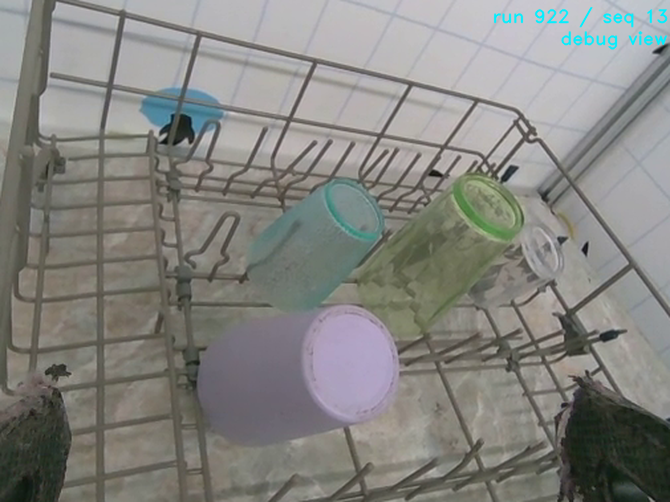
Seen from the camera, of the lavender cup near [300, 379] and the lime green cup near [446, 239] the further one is the lime green cup.
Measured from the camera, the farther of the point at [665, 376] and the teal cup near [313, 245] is the point at [665, 376].
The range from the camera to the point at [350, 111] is 64.7 cm.
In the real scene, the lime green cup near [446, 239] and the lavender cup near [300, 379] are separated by 18.4 cm, point to point.
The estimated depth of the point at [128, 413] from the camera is 36.1 cm.
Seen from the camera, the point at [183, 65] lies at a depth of 52.7 cm.
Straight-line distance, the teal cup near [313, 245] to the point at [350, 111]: 32.2 cm.
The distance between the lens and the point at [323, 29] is 54.6 cm.
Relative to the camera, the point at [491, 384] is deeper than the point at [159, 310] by 10.5 cm.
